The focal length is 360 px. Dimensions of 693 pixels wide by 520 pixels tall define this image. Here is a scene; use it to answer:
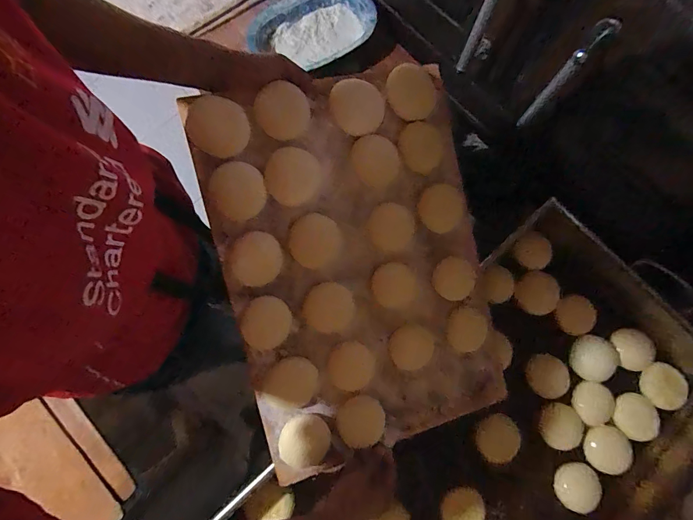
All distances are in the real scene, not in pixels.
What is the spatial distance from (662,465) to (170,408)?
1.260m

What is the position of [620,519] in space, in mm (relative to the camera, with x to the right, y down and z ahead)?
(464, 440, 620)

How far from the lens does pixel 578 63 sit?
0.593 m

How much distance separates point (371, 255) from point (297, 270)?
4.82 inches

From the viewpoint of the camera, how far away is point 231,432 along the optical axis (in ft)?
4.499

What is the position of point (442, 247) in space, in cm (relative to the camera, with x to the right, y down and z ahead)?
(16.5, -2.2, 62.1)

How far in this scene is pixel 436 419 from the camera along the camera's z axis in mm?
628

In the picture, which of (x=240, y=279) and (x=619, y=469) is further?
(x=619, y=469)

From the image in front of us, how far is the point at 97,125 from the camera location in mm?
331

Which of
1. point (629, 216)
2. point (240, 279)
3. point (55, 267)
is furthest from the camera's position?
point (629, 216)

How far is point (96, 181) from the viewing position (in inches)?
12.35

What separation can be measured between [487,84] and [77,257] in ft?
2.993

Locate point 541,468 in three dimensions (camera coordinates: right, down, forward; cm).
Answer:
(36.7, 39.2, 68.6)

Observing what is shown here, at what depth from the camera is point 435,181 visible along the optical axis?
0.601m

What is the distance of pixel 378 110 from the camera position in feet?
1.846

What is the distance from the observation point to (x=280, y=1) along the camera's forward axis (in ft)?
3.244

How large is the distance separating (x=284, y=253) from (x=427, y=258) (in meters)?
0.242

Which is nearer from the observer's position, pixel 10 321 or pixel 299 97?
pixel 10 321

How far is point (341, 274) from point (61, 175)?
37.8 cm

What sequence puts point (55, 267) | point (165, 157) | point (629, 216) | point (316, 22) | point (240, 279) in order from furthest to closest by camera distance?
point (316, 22), point (629, 216), point (165, 157), point (240, 279), point (55, 267)

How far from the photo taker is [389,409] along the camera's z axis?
601mm

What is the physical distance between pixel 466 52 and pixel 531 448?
2.651ft

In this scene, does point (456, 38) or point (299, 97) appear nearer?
point (299, 97)
